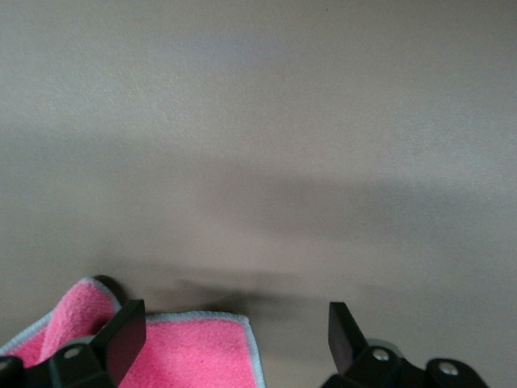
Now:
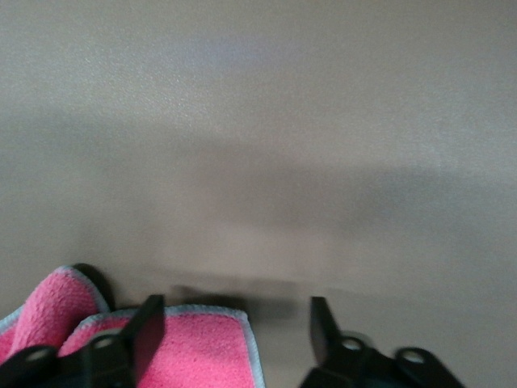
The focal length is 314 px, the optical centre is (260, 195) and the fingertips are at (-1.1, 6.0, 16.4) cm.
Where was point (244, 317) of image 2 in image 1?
[246, 321]
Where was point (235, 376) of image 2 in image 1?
[238, 375]
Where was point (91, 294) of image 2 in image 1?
[111, 302]
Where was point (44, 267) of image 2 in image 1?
[70, 278]
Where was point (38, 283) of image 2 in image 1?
[65, 292]
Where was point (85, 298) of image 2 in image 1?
[106, 306]
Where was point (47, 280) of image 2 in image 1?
[73, 290]
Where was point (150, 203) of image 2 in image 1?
[158, 215]
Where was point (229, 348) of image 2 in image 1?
[233, 350]
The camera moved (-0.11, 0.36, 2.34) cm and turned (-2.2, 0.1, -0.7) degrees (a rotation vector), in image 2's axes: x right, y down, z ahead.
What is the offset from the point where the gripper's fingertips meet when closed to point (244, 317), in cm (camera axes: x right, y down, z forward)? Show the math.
In image 1: (246, 321)
Lens distortion: small, but there's too little parallax to triangulate reliably
Estimated depth ~ 16.4 cm
Right of the camera = (x - centre x) * depth / focal length = (244 - 260) * 16.4 / 314 = -0.8 cm
Down from the camera = (y - centre y) * depth / focal length = (317 - 195) * 16.4 / 314 = 6.4 cm
From the fingertips = (right, down, depth) - fingertips = (-0.8, 6.4, 16.4) - (-1.1, 6.0, 16.4) = (0.3, 0.4, 0.0) cm
Would closing now pinch that exact spot? yes
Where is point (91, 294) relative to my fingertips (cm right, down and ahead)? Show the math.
In image 1: (111, 302)
Lens distortion: small
With the camera's turn undone = (111, 302) rotated by (2.2, -0.1, 0.7) degrees = (111, 287)
Shift in x = 111 - 91 = 20 px
Pixels from centre = 111 - 260 = -149 px
Depth = (focal length * move right - pixels from centre * move ahead) / shift = (314 * (-0.11) - (-149) * 2.34) / 20 = (-34.54 - (-348.66)) / 20 = 314.12 / 20 = 15.7 cm
Right of the camera ~ -8.6 cm
Down from the camera ~ 5.0 cm
From the fingertips = (right, down, depth) - fingertips = (-8.6, 5.0, 15.7) - (-1.1, 6.0, 16.4) = (-7.5, -1.0, -0.7) cm
Would closing now pinch that exact spot? no
